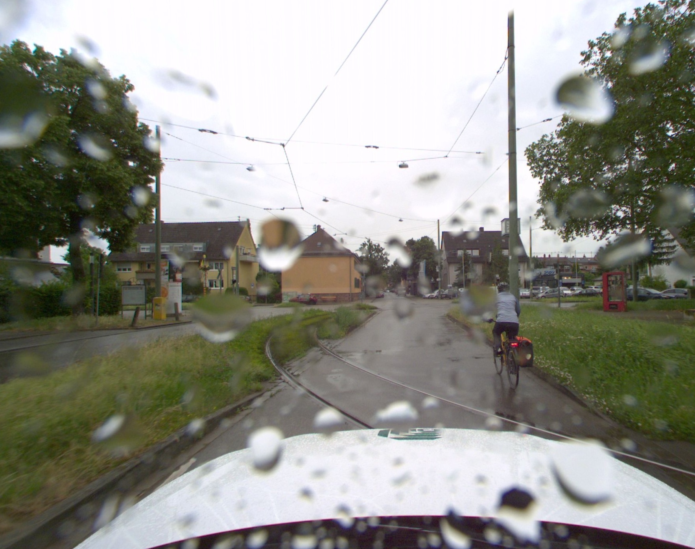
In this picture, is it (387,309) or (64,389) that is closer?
(64,389)

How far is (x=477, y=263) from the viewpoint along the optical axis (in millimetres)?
72670

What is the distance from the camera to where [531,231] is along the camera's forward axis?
51878mm

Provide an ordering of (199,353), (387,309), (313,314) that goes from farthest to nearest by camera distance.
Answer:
1. (387,309)
2. (313,314)
3. (199,353)

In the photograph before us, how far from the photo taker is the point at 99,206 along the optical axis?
17789mm

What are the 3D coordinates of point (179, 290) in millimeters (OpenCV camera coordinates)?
(-10853, 1090, 27264)

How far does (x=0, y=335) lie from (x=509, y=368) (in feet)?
61.4

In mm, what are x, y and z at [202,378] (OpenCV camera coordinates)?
(-2123, 1555, 6136)

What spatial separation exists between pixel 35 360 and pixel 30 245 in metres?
14.0

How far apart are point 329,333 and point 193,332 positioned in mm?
3998

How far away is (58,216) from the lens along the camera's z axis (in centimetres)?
1751

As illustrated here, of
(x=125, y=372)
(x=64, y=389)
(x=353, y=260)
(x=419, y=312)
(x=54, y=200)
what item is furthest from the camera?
(x=353, y=260)

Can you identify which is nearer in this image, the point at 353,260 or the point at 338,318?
the point at 338,318

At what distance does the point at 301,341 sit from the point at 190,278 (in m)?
56.7

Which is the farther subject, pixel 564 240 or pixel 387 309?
pixel 387 309

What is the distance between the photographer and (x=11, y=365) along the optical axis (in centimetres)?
942

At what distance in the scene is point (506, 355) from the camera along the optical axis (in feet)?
18.8

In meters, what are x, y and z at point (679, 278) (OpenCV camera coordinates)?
(53.23, 0.62, 53.82)

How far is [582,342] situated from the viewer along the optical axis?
6.61m

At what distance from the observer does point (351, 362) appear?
332 inches

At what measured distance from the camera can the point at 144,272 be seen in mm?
62998

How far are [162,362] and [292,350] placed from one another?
4047 mm

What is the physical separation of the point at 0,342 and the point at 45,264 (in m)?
16.3
